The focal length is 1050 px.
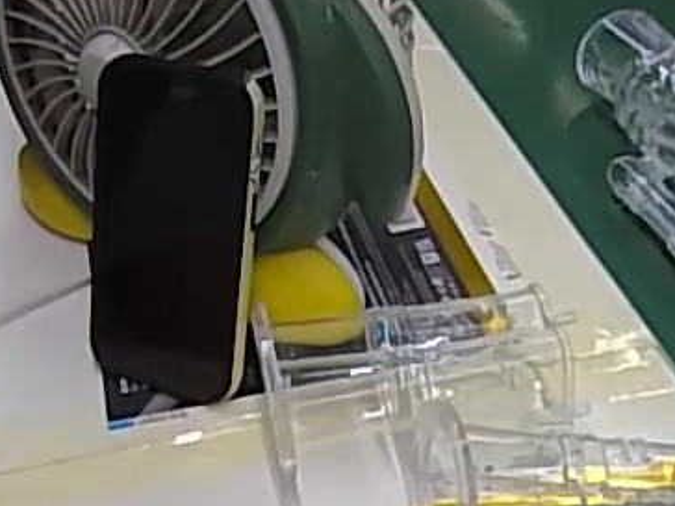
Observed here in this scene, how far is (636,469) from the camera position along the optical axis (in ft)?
1.379

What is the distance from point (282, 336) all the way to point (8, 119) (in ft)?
1.983

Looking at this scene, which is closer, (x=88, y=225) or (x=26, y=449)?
(x=26, y=449)

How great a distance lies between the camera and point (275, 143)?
1.464 ft

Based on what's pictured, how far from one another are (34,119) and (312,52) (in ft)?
0.571

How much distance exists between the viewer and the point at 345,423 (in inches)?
17.78

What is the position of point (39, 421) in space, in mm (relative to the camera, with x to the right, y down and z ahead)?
(-137, 78, 478)

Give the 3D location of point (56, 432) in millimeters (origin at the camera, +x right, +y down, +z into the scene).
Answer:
(-128, 82, 473)

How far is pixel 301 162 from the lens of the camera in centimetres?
47.6

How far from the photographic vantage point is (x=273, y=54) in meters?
0.419

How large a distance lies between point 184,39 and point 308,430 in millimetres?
175

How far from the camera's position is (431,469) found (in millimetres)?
445

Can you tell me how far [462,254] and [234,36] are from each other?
196 mm

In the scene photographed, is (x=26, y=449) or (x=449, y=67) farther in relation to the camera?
(x=449, y=67)

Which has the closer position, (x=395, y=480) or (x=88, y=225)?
(x=395, y=480)

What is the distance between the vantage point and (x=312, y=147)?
47.5cm

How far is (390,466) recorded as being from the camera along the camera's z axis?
444 millimetres

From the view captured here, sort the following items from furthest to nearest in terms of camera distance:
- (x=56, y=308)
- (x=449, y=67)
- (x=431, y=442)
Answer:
(x=449, y=67) → (x=56, y=308) → (x=431, y=442)

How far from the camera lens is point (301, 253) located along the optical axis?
1.620 feet

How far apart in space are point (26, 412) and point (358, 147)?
7.74 inches

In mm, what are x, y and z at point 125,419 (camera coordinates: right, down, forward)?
(-96, 75, 473)

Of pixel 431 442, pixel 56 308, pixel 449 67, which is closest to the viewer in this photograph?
pixel 431 442

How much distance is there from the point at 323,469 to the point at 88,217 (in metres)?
0.202
